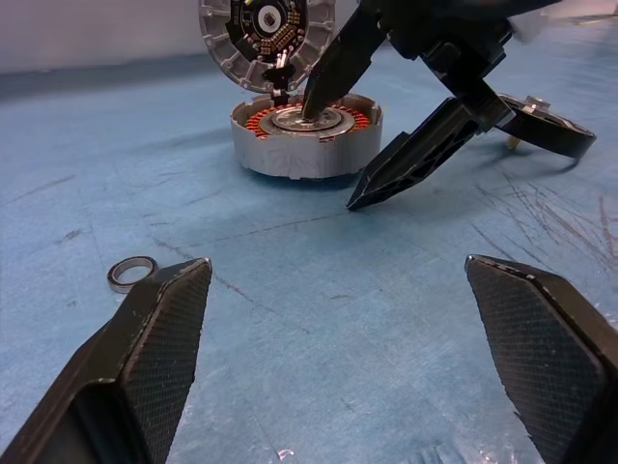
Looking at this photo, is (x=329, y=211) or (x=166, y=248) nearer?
(x=166, y=248)

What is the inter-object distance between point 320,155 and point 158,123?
6.53 inches

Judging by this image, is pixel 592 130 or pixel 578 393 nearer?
pixel 578 393

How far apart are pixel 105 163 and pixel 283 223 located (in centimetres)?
14.1

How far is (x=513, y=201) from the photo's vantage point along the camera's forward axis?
0.702 ft

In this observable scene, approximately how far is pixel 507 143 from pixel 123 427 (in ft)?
0.945

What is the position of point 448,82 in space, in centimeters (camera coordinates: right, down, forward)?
(6.5, -7.0, 17.4)

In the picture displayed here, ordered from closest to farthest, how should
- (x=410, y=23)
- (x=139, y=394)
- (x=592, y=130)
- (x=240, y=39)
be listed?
(x=139, y=394)
(x=410, y=23)
(x=240, y=39)
(x=592, y=130)

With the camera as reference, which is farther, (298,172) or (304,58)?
(304,58)

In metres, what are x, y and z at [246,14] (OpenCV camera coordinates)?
(-0.039, -0.142, 0.245)

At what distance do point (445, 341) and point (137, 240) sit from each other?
149 mm

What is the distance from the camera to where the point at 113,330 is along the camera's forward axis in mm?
67

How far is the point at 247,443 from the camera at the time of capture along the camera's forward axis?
11.2 centimetres

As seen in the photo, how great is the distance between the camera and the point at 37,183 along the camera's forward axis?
0.234 meters

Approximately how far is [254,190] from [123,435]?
174 mm

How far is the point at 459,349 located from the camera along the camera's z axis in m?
0.137

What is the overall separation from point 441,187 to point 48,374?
8.26 inches

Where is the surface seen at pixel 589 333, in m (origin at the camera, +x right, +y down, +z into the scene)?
(0.048, 0.017, 0.063)

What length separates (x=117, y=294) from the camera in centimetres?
16.0

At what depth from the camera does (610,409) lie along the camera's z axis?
5.8 centimetres

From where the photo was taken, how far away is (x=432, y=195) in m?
0.219

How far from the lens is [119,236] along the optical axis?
7.53 inches

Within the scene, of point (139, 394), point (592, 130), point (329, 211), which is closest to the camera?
point (139, 394)
